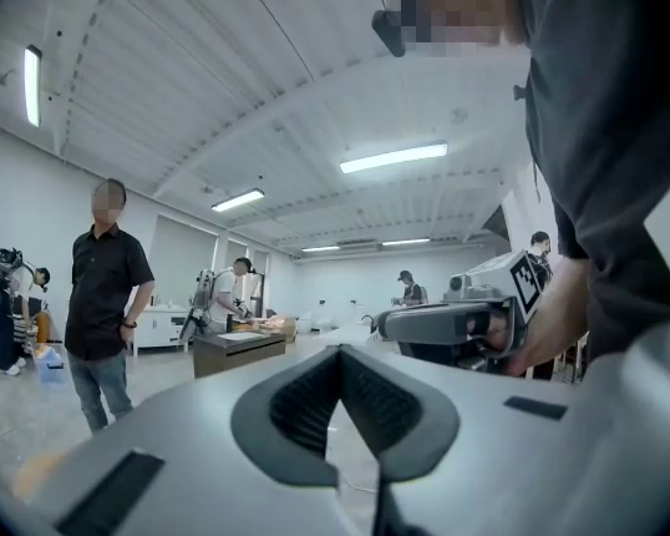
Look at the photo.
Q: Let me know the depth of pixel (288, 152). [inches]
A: 80.2 inches or so.
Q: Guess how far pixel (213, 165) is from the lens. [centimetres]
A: Close to 213.6 centimetres.
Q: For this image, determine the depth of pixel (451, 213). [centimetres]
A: The camera is 353.9 centimetres from pixel (451, 213).
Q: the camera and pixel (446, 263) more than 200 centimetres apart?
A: Yes
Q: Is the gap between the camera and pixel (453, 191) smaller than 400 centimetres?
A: Yes
